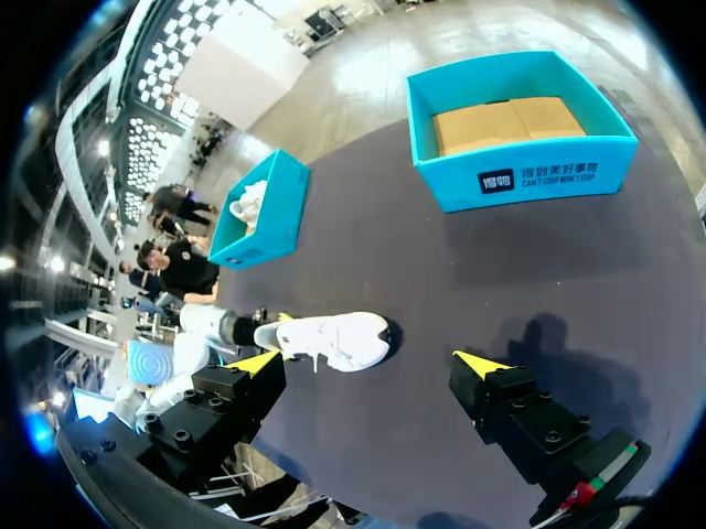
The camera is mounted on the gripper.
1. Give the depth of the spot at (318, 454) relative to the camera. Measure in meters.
0.406m.
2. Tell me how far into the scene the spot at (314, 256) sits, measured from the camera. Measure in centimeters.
About 57.0cm.
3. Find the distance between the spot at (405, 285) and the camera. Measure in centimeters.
That's 41.3cm.
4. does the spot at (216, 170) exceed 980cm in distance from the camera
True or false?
false
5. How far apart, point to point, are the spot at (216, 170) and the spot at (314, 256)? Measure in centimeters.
Approximately 670.2cm.
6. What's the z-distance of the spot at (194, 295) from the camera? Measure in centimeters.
I'd estimate 138.3cm.
